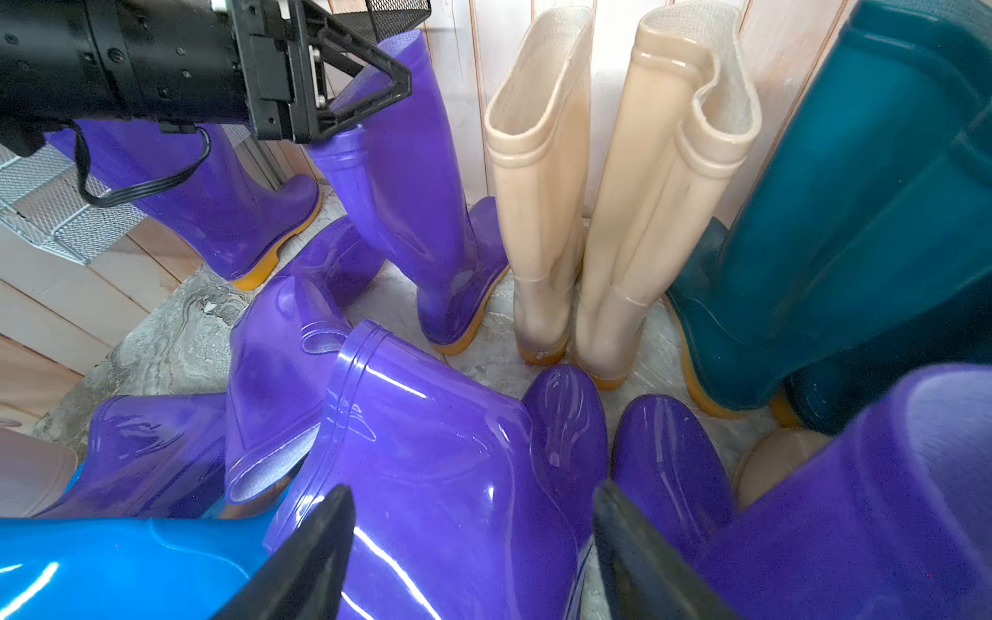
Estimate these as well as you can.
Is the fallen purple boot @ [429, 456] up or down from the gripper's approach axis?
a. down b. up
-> a
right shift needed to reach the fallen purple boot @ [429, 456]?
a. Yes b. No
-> b
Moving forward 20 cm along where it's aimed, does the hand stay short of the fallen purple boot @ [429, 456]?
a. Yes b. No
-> b
